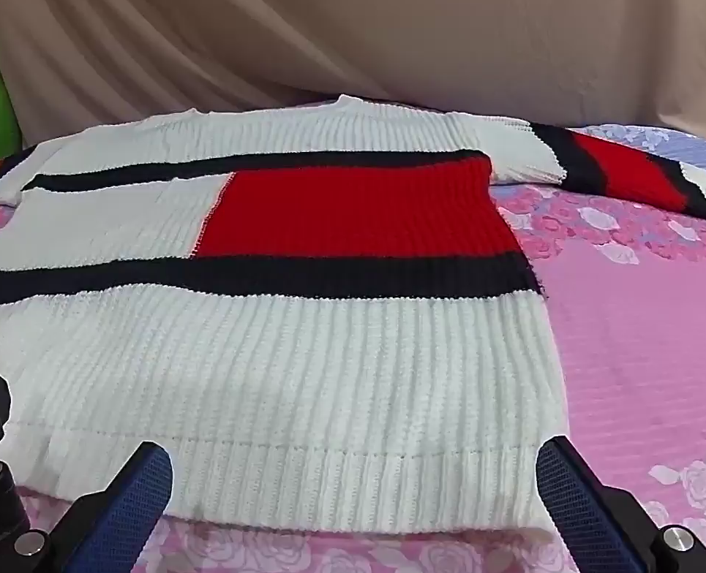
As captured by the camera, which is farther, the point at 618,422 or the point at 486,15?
the point at 486,15

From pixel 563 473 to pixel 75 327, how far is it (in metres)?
0.240

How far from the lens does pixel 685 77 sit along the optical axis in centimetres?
48.6

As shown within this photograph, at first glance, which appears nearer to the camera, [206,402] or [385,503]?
[385,503]

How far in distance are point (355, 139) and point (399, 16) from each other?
0.202 m

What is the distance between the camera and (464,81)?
0.549 metres

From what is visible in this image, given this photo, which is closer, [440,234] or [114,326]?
[114,326]

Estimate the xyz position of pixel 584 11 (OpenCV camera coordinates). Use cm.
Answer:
(31.0, -38.0, 47.6)

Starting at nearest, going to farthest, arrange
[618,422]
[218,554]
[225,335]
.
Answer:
[218,554], [618,422], [225,335]

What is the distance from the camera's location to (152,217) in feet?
1.075

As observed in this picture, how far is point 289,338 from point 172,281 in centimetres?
9.2

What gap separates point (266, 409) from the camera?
7.07 inches

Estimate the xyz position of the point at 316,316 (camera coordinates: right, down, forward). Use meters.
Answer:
(-0.018, 0.015, 0.228)

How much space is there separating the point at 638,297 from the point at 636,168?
258mm

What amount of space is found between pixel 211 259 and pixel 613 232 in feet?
0.999

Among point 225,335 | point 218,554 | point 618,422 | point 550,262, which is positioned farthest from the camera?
point 550,262

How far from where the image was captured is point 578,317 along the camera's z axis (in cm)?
23.5

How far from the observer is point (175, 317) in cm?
22.6

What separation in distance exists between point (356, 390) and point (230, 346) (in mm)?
64

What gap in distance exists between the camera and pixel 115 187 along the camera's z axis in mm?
383

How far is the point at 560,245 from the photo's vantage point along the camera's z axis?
0.303 metres

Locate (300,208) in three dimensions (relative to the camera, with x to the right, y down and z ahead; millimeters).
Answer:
(-39, -57, 331)

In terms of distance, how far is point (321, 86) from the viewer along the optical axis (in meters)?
0.580
